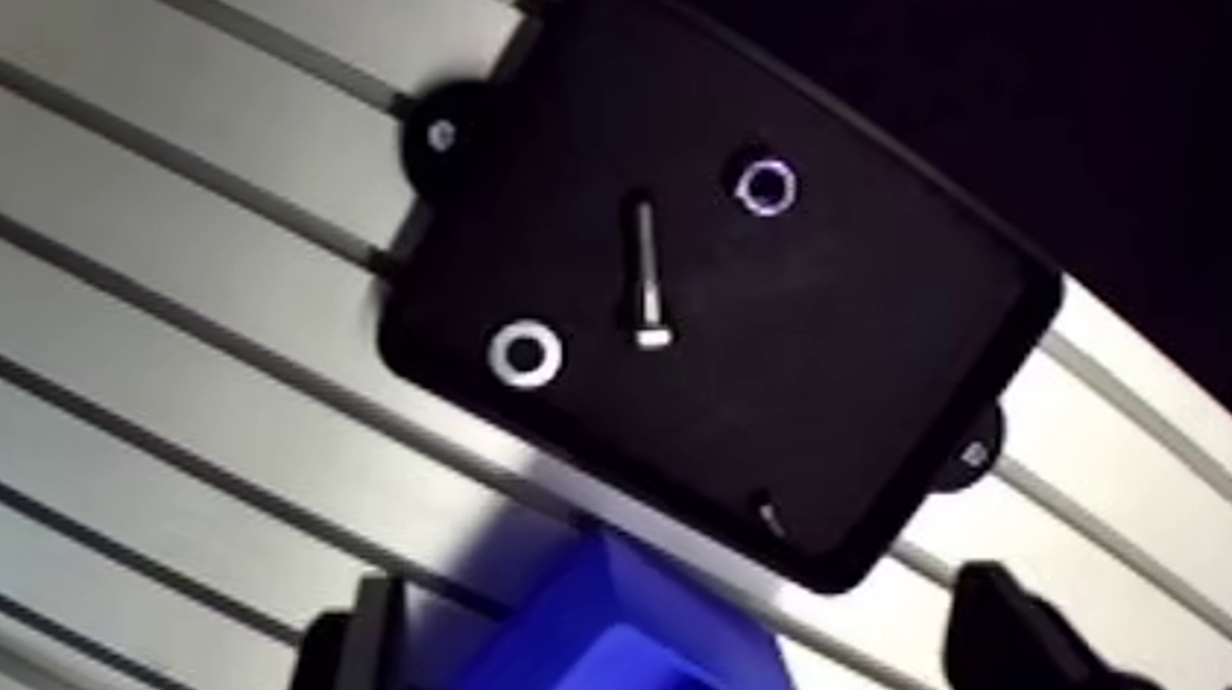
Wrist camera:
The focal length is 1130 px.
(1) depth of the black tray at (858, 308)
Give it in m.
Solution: 0.369
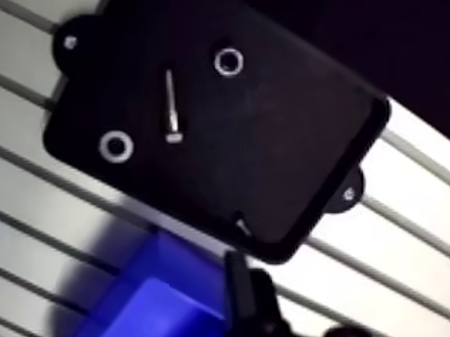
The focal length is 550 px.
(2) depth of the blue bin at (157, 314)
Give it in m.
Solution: 0.444
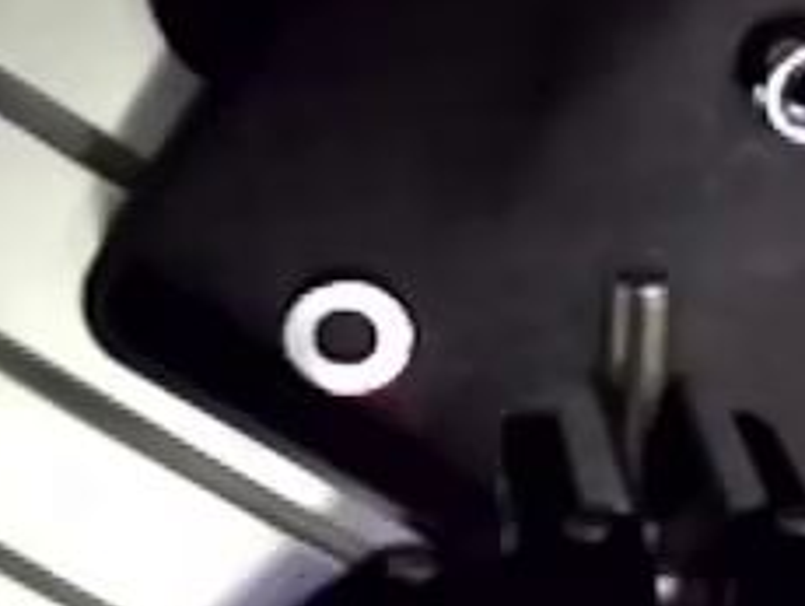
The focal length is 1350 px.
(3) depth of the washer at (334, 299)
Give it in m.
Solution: 0.250
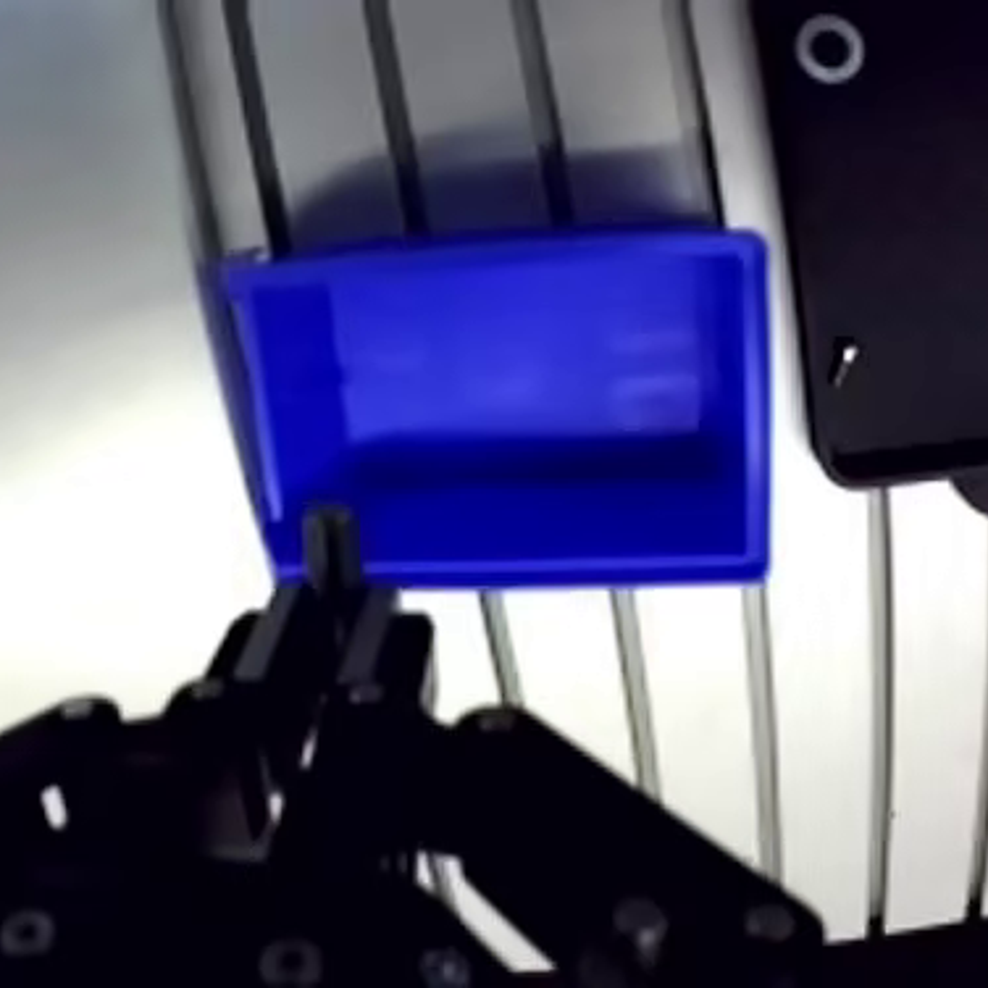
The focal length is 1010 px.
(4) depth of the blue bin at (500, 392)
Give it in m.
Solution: 0.354
